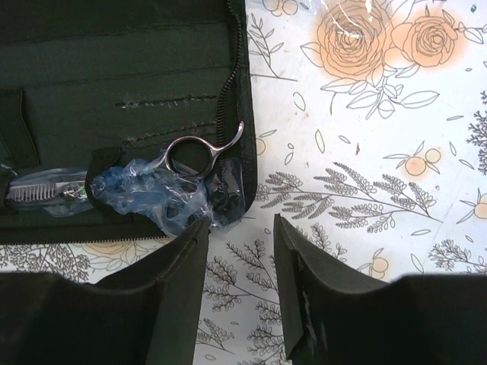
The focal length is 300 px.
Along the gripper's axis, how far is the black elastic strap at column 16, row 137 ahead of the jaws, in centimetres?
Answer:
approximately 4.3 cm
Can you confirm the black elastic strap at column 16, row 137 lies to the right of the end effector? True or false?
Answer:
false
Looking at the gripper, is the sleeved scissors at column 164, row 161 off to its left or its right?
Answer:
left
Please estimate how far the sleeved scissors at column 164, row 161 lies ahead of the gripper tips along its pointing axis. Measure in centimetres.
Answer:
approximately 2.8 cm
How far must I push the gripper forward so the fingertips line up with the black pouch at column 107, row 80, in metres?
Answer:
approximately 0.064 m
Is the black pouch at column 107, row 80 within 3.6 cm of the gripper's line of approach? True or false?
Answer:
false
